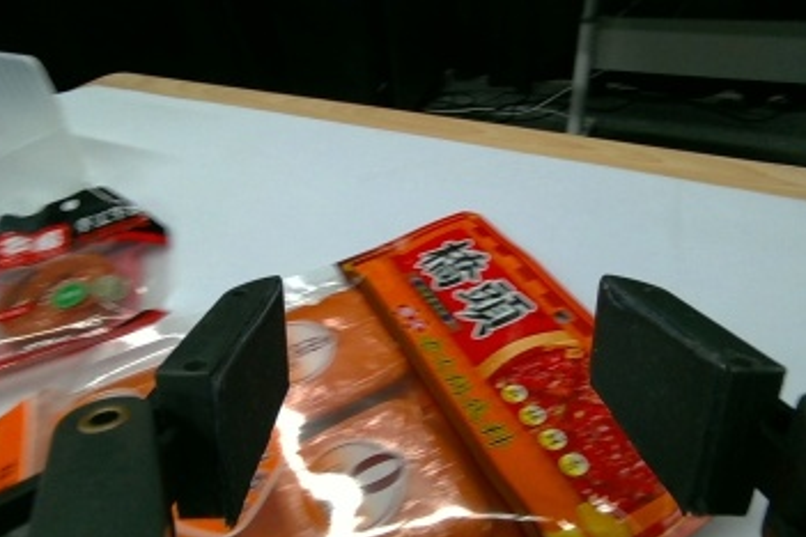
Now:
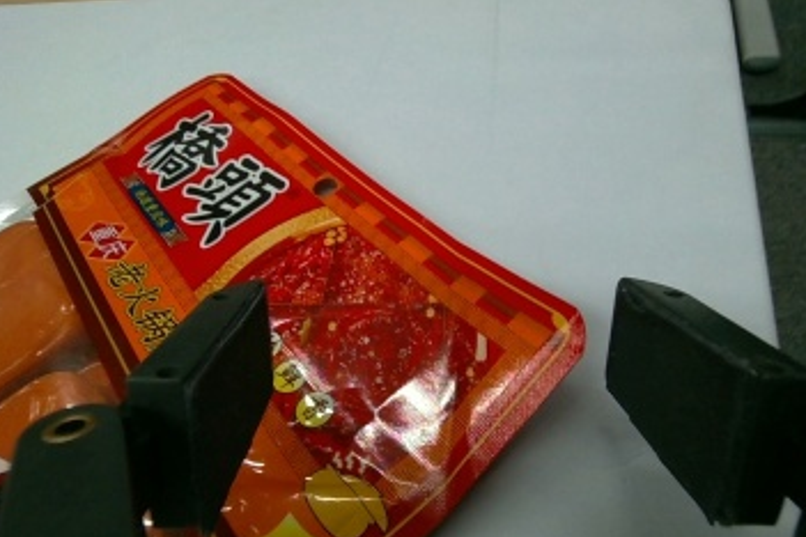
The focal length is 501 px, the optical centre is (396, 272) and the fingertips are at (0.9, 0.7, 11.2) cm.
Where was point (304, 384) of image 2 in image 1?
[564, 447]
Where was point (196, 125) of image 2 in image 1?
[459, 247]
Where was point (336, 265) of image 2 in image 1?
[577, 373]
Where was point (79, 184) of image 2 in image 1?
[377, 271]
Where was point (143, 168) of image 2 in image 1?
[419, 269]
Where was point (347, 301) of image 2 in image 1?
[588, 400]
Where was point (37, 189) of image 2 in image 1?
[342, 265]
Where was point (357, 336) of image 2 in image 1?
[597, 424]
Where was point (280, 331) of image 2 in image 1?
[539, 408]
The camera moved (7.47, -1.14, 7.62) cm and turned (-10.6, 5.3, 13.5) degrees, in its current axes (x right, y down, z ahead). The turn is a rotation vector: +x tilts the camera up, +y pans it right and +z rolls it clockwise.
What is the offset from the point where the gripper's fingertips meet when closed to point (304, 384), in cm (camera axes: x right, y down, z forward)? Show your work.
In image 1: (564, 447)
Lens distortion: small
Without the rotation = (564, 447) rotated by (10.6, -5.3, -13.5) degrees = (532, 310)
Disparity in x = 532 - 304 = 228 px
Pixels from centre = 532 - 396 = 136 px
Depth = (focal length * move right - pixels from centre * move ahead) / disparity = (501 * 7.47 - 136 * 7.62) / 228 = (3742.47 - 1036.32) / 228 = 2706.15 / 228 = 11.9 cm
Right of the camera = (x - centre x) * depth / focal length = (304 - 396) * 11.9 / 501 = -2.2 cm
Down from the camera = (y - centre y) * depth / focal length = (384 - 272) * 11.9 / 501 = 2.7 cm
From the fingertips = (right, down, depth) - fingertips = (-2.2, 2.7, 11.9) - (0.9, 0.7, 11.2) = (-3.1, 2.0, 0.7) cm
Between the fingers? no
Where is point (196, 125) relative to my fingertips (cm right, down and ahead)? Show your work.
In image 1: (459, 247)
Lens distortion: small
Without the rotation = (459, 247) rotated by (10.6, -5.3, -13.5) degrees = (395, 144)
Disparity in x = 395 - 196 = 199 px
Pixels from centre = 395 - 396 = -1 px
Depth = (focal length * move right - pixels from centre * move ahead) / disparity = (501 * 7.47 - (-1) * 7.62) / 199 = (3742.47 - (-7.62)) / 199 = 3750.09 / 199 = 18.8 cm
Right of the camera = (x - centre x) * depth / focal length = (196 - 396) * 18.8 / 501 = -7.5 cm
Down from the camera = (y - centre y) * depth / focal length = (125 - 272) * 18.8 / 501 = -5.5 cm
From the fingertips = (right, down, depth) - fingertips = (-7.5, -5.5, 18.8) - (0.9, 0.7, 11.2) = (-8.4, -6.2, 7.6) cm
Between the fingers? no
